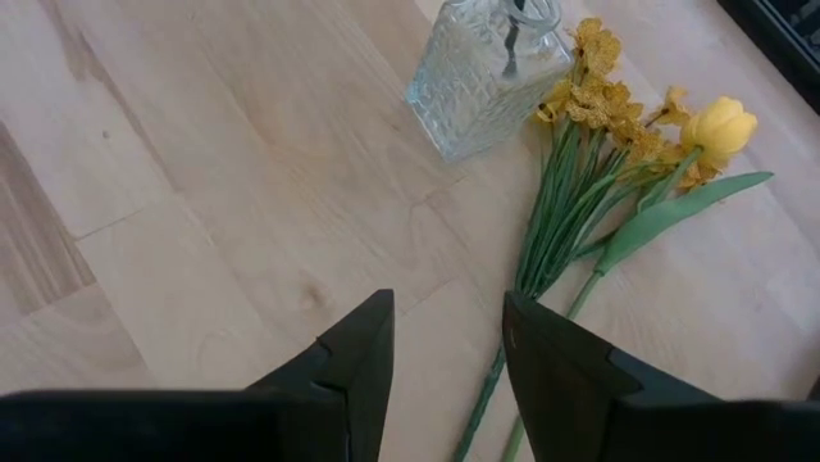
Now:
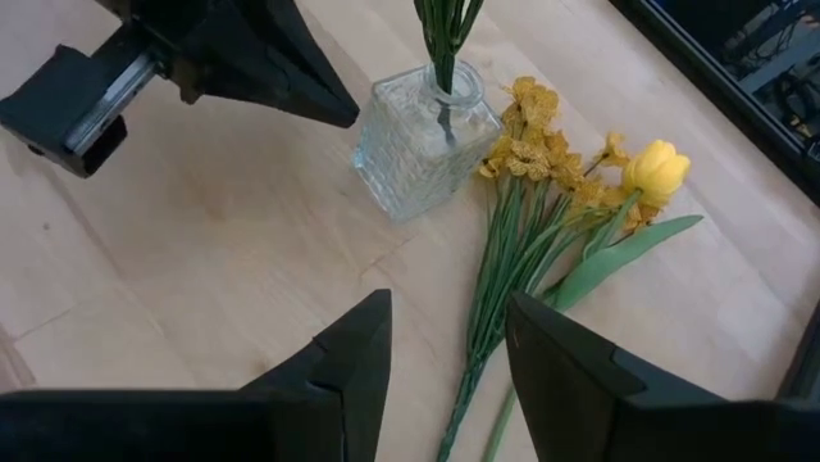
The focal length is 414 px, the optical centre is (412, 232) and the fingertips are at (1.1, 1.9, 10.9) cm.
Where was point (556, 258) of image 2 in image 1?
[608, 210]
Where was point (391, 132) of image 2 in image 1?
[457, 59]
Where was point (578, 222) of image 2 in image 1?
[633, 176]
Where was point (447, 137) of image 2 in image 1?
[512, 69]
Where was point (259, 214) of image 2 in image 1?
[311, 141]
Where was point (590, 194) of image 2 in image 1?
[648, 147]
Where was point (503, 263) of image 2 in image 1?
[556, 207]
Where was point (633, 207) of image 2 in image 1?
[692, 165]
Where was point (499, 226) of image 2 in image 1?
[554, 169]
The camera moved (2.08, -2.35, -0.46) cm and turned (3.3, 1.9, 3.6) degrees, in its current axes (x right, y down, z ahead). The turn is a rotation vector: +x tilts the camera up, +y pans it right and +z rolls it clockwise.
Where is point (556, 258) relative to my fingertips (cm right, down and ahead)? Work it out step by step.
Same point in image 1: (608, 210)
Lens distortion: small
Without the rotation = (608, 210) rotated by (-3.3, -1.9, -3.6) degrees = (590, 222)
Parallax in y = 222 − 258 = -36 px
Pixels from centre = 222 − 232 = -10 px
Depth = (focal length × move down − pixels from centre × move ahead) ÷ parallax = (414 × (-2.35) − (-10) × (-0.46)) ÷ (-36) = (-972.9 − 4.6) ÷ (-36) = -977.5 ÷ (-36) = 27.2 cm
Right of the camera = (x − centre x) × depth ÷ focal length = (556 − 412) × 27.2 ÷ 414 = 9.5 cm
Down from the camera = (y − centre y) × depth ÷ focal length = (258 − 232) × 27.2 ÷ 414 = 1.7 cm
From the fingertips = (right, down, depth) − fingertips = (9.5, 1.7, 27.2) − (1.1, 1.9, 10.9) = (8.4, -0.2, 16.3) cm
Between the fingers? no
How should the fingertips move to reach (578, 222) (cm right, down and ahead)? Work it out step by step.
Same point in image 1: (633, 176)
Lens distortion: small
Without the rotation = (633, 176) rotated by (-3.3, -1.9, -3.6) degrees = (611, 188)
Parallax in y = 188 − 222 = -34 px
Pixels from centre = 188 − 232 = -44 px
Depth = (focal length × move down − pixels from centre × move ahead) ÷ parallax = (414 × (-2.35) − (-44) × (-0.46)) ÷ (-34) = (-972.9 − 20.24) ÷ (-34) = -993.14 ÷ (-34) = 29.2 cm
Right of the camera = (x − centre x) × depth ÷ focal length = (578 − 412) × 29.2 ÷ 414 = 11.7 cm
Down from the camera = (y − centre y) × depth ÷ focal length = (222 − 232) × 29.2 ÷ 414 = -0.7 cm
From the fingertips = (right, down, depth) − fingertips = (11.7, -0.7, 29.2) − (1.1, 1.9, 10.9) = (10.6, -2.6, 18.3) cm
Between the fingers? no
